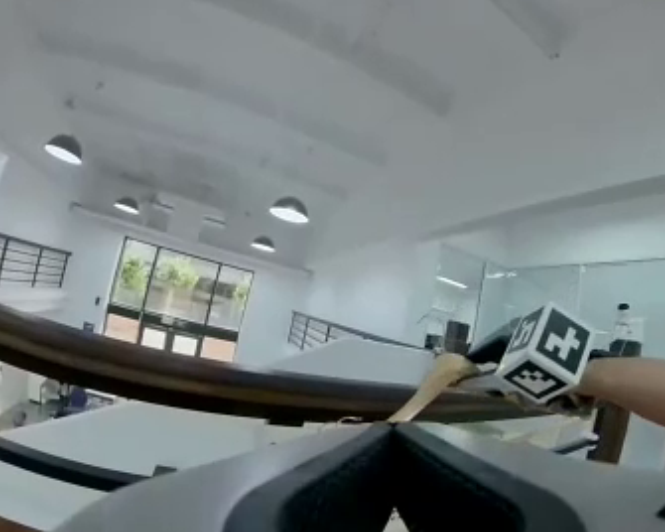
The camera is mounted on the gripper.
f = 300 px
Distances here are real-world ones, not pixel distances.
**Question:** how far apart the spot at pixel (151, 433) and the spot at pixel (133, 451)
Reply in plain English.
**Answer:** Roughly 0.17 m.

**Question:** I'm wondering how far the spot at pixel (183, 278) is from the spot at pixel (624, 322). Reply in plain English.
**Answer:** Best guess: 7.59 m.

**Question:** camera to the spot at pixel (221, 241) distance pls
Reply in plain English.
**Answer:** Its depth is about 6.81 m.

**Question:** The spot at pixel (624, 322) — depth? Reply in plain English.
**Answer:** Its depth is about 1.03 m.

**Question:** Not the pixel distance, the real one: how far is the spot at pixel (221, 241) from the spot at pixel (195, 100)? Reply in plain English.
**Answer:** Looks like 3.43 m.

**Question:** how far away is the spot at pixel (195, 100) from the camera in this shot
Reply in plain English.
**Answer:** Around 3.91 m.

